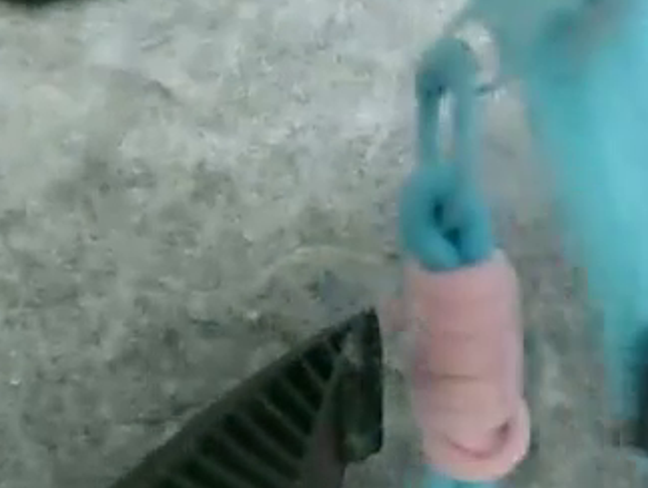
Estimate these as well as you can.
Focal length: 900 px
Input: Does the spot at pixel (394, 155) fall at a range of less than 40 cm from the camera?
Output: yes
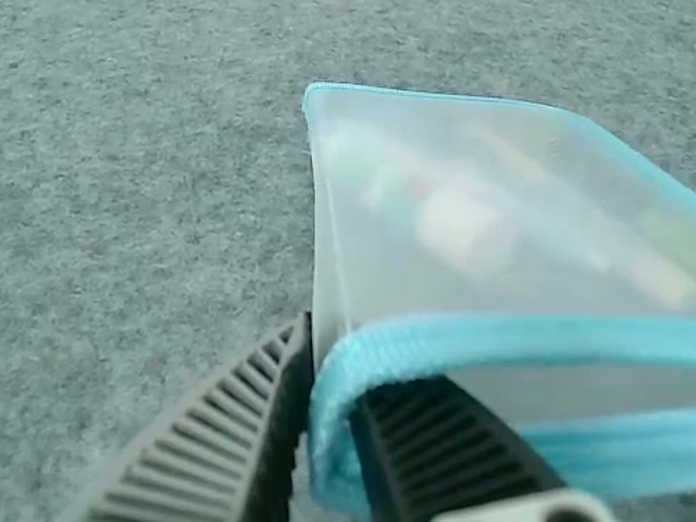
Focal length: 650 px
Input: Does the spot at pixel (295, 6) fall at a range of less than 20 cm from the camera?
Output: no
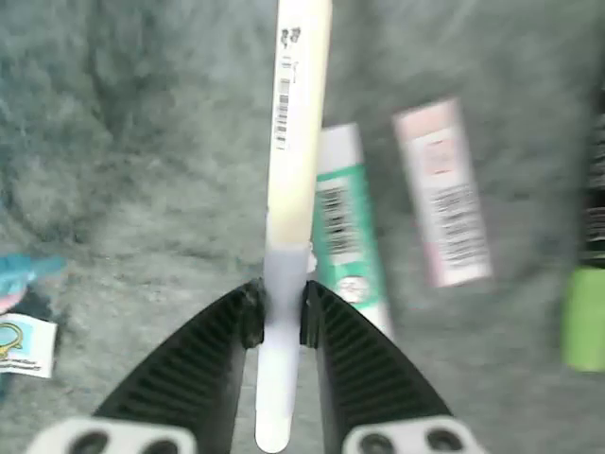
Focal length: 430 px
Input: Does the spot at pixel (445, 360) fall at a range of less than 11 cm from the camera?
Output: no
